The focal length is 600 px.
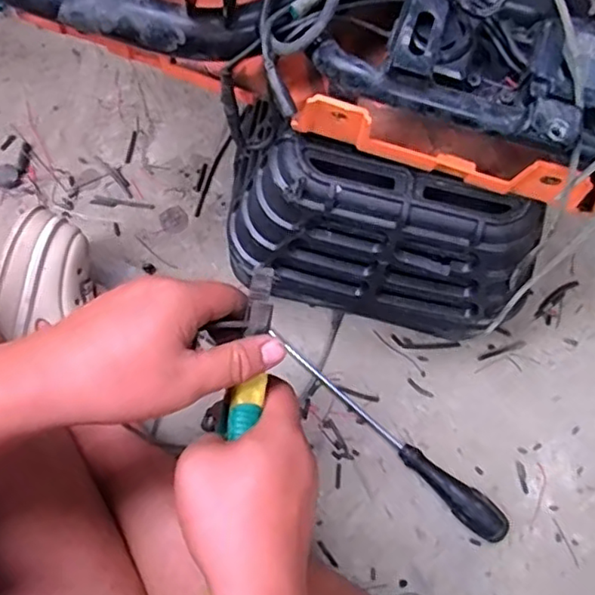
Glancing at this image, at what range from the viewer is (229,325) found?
37.2cm

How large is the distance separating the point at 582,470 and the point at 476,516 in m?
0.12

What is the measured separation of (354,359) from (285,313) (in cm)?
8.3

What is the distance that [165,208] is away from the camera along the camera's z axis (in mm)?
643

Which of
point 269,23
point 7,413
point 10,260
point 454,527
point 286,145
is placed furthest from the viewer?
point 454,527

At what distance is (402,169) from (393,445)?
287 mm

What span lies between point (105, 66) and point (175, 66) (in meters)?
0.32

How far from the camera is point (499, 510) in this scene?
0.56 metres

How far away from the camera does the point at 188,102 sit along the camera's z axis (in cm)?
67.2

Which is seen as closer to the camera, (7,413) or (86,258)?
(7,413)

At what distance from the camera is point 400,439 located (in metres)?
0.59

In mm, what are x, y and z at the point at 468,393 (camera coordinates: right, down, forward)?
(171, 96, 602)

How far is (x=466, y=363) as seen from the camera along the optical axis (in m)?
0.61

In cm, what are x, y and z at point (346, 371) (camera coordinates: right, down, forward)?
(5.0, 7.4, 60.4)

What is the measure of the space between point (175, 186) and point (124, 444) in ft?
0.92

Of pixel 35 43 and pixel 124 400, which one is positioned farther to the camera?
pixel 35 43

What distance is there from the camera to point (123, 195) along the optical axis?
25.44 inches

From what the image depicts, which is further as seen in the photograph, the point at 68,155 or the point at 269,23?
the point at 68,155

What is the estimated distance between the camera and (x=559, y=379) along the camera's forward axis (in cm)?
60.5

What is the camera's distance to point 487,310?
1.621 feet

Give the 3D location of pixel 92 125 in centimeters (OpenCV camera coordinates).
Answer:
(-22.7, -19.0, 66.8)

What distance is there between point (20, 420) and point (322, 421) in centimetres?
34.2

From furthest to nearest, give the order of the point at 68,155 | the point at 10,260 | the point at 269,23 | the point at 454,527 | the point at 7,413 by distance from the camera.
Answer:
the point at 68,155 > the point at 454,527 > the point at 10,260 > the point at 269,23 > the point at 7,413
